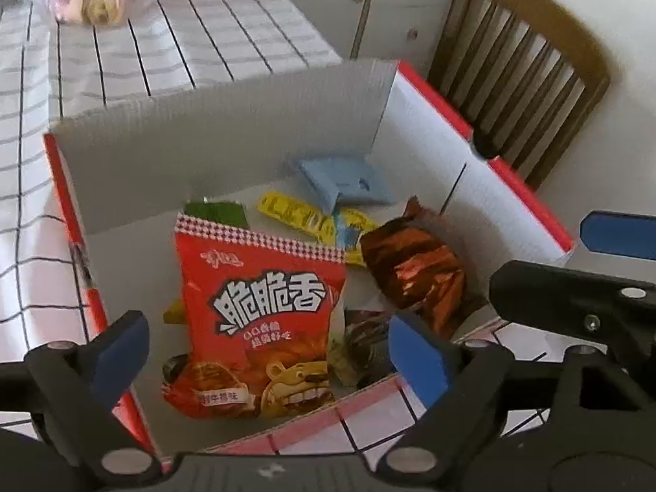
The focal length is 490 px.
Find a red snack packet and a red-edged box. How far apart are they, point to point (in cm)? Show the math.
Red snack packet: pixel (259, 295), depth ≈ 24.7 cm
Red-edged box: pixel (125, 164), depth ≈ 32.4 cm
Gap across the image ≈ 12.0 cm
Depth gap = 32.4 - 24.7 = 7.7 cm
Straight-line distance = √(gap across the image² + depth gap²) = √(12.0² + 7.7²) = 14.3 cm
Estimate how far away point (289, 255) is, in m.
0.273
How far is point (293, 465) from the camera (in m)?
0.059
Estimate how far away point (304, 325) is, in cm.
24.5
